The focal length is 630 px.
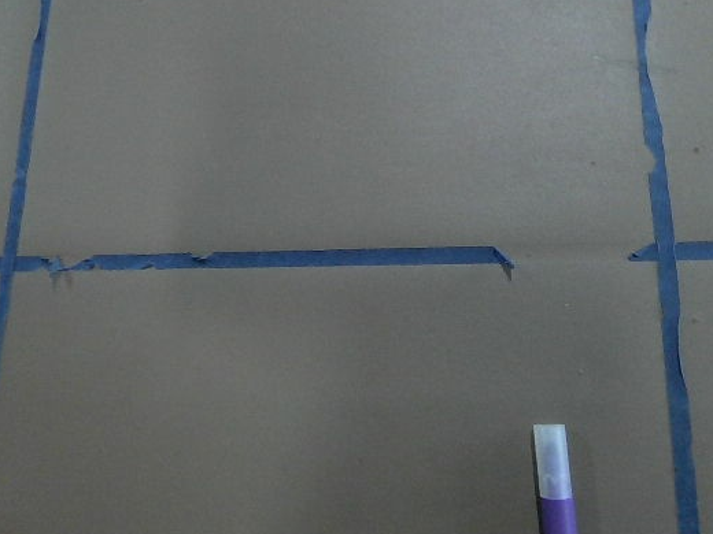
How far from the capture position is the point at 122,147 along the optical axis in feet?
1.187

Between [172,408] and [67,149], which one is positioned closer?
[172,408]

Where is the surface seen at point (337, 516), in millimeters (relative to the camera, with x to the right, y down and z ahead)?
(-9, 123, 317)

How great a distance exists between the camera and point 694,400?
0.303m

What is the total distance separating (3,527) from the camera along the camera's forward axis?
33.7cm

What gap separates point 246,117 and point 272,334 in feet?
0.406

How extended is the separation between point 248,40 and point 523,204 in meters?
0.182

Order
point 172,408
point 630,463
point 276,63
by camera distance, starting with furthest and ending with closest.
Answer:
point 276,63
point 172,408
point 630,463

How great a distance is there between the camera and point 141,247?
0.351 meters

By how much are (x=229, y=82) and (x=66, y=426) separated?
21.0 centimetres

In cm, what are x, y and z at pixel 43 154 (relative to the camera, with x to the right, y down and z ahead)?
(-18.4, -6.6, 36.7)

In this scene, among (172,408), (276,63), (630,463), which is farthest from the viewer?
(276,63)

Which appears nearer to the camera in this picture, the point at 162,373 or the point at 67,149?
the point at 162,373

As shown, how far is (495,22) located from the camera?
34.5 centimetres

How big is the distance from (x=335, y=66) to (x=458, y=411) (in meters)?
0.198

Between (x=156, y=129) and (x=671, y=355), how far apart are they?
29.7cm

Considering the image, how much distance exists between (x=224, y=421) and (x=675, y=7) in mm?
323

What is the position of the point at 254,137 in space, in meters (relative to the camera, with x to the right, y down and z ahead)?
(-0.057, -0.073, 0.353)

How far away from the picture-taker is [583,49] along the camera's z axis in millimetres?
337

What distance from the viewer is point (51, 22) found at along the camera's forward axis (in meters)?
0.381

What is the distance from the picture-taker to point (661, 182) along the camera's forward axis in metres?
0.321

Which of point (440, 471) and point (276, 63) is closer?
point (440, 471)

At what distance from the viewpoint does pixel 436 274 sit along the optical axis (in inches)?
12.93
